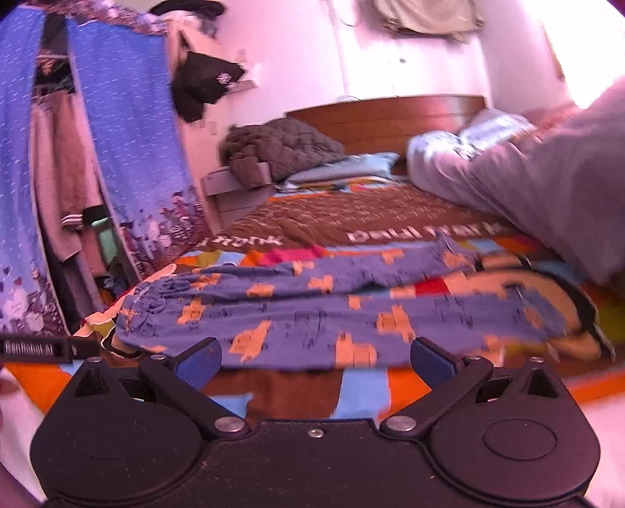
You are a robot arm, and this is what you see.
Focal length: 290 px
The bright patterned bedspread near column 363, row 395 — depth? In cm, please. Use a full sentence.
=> The z-distance from the camera to the bright patterned bedspread near column 363, row 395 is 23.3 cm.
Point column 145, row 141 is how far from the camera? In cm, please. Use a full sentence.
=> The estimated depth of point column 145, row 141 from the camera is 107.0 cm.
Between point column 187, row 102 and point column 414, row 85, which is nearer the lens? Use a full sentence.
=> Of point column 414, row 85 and point column 187, row 102, the shallower in depth is point column 187, row 102.
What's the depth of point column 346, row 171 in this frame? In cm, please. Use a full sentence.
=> The camera is separated from point column 346, row 171 by 164.3 cm.
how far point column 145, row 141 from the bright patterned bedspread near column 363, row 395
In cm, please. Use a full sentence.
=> distance from point column 145, row 141 to the bright patterned bedspread near column 363, row 395 is roughly 135.9 cm
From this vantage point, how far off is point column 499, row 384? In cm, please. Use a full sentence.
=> The distance between the lens and point column 499, row 384 is 7.2 cm.
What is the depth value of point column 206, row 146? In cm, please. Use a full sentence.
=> The z-distance from the camera to point column 206, row 146 is 168.3 cm.
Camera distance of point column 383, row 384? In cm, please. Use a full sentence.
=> From the lens, point column 383, row 384 is about 24.6 cm away.
